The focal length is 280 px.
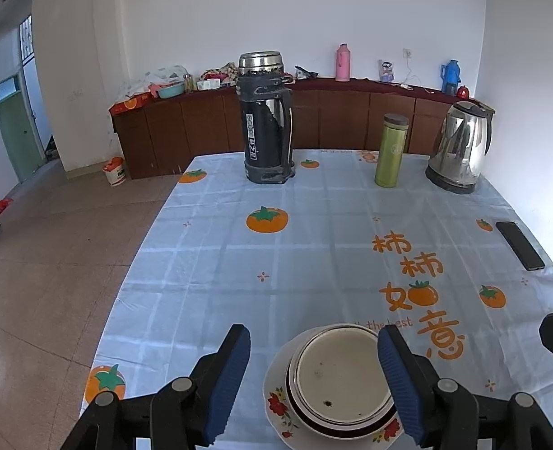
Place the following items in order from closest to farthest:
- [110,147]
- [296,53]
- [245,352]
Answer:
[245,352]
[296,53]
[110,147]

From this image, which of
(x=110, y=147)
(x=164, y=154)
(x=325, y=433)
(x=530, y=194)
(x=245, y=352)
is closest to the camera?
(x=245, y=352)

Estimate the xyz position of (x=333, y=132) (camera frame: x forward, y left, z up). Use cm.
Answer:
(230.3, -47.6, 81.8)

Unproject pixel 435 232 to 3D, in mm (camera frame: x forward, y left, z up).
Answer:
(527, -341, -8)

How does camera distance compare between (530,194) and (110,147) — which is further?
(110,147)

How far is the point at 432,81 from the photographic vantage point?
214.1 centimetres

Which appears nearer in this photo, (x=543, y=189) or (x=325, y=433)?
(x=325, y=433)

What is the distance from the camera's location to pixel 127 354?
36.6 centimetres

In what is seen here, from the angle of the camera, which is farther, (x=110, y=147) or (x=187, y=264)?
(x=110, y=147)

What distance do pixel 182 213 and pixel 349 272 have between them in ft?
1.37

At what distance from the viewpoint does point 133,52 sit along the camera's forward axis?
224.1 cm

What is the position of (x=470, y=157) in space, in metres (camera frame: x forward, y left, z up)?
(0.604, -0.514, 0.201)

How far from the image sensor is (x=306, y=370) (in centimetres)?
24.6

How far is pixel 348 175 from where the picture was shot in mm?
727

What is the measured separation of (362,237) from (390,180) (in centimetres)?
22.8

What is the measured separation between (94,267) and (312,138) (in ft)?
6.75

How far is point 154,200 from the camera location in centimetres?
233.8

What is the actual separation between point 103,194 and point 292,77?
2.25 m

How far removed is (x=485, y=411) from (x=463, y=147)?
74.5cm

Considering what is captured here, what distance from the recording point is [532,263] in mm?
416

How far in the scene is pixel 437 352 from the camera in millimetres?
321

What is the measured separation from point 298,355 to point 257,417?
0.394 ft

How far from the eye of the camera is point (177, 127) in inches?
93.57
